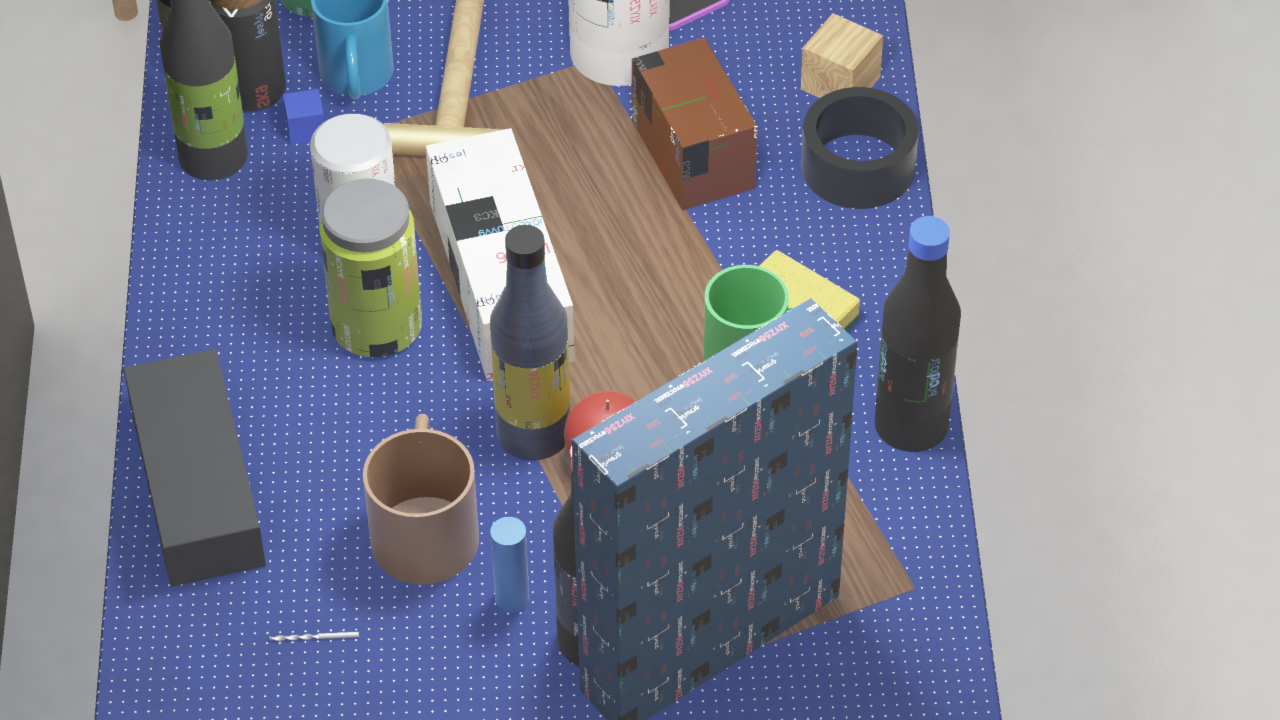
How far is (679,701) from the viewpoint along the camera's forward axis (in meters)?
2.452

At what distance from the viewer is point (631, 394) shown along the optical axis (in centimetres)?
264.2

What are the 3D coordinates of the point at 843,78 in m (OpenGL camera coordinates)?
(0.176, 0.244, -2.820)

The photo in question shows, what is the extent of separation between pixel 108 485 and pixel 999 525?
0.936 metres

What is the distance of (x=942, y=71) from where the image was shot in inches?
150.17

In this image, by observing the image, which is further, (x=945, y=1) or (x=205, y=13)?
(x=945, y=1)

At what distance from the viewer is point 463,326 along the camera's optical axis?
2690mm

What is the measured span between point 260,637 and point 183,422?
19.0cm

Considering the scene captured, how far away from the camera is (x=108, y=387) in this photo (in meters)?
3.514

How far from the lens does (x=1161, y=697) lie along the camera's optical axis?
3.253 m

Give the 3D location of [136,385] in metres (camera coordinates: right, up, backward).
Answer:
(-0.400, -0.020, -2.584)

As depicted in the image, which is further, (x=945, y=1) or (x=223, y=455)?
(x=945, y=1)

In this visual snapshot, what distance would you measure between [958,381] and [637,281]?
87.1 centimetres

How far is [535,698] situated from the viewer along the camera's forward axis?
2455mm

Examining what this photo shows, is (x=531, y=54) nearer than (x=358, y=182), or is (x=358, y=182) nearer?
(x=358, y=182)

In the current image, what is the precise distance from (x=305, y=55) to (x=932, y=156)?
1048mm

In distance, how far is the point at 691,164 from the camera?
273.0 cm

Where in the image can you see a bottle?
(529, 352)
